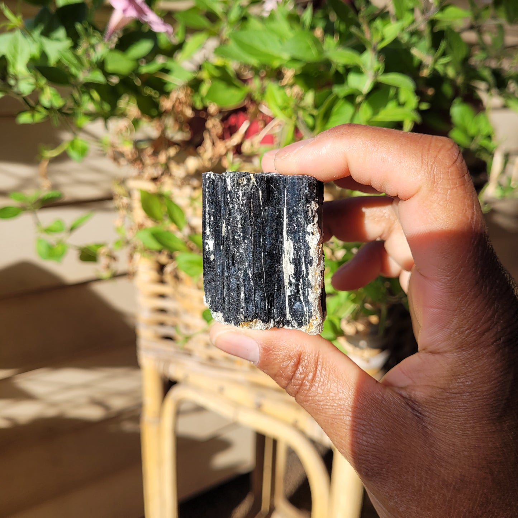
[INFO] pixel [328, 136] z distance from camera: 24.6 cm
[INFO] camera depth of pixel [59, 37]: 28.9 cm
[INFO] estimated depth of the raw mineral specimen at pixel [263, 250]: 23.0 cm
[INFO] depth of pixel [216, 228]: 23.2 cm
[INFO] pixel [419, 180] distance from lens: 23.0 cm
